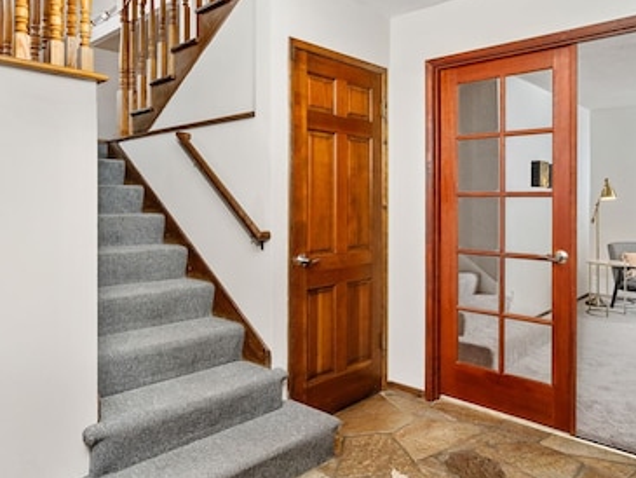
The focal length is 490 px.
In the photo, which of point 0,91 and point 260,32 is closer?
point 0,91

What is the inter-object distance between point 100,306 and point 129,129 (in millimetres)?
1822

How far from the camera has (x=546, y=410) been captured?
117 inches

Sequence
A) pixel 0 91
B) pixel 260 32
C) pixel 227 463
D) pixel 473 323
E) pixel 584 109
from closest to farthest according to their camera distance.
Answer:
pixel 0 91 → pixel 227 463 → pixel 260 32 → pixel 473 323 → pixel 584 109

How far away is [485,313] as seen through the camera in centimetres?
315

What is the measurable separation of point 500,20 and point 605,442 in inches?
95.8

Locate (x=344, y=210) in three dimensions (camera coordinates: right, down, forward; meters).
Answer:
(0.16, -0.20, 3.17)

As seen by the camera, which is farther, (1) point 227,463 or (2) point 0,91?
(1) point 227,463

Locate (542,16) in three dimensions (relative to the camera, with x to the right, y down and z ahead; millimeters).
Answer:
(1273, -1275, 2792)

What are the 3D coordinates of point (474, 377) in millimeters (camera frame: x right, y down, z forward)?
(966, 846, 3228)

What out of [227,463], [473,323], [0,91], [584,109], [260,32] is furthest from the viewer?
[584,109]

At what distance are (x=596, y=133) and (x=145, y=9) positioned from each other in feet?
20.4

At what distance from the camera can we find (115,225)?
10.3 feet

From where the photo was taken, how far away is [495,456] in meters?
2.66

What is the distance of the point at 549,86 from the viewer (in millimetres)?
2839

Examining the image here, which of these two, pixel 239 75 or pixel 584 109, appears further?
pixel 584 109

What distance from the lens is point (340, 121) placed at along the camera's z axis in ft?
10.2

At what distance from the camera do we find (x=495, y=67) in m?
3.01

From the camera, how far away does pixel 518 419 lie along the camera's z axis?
10.1 ft

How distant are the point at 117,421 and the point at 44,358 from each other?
1.33 feet

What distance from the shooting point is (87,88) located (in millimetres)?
1917

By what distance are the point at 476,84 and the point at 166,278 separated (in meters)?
2.32

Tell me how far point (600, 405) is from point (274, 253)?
230 cm
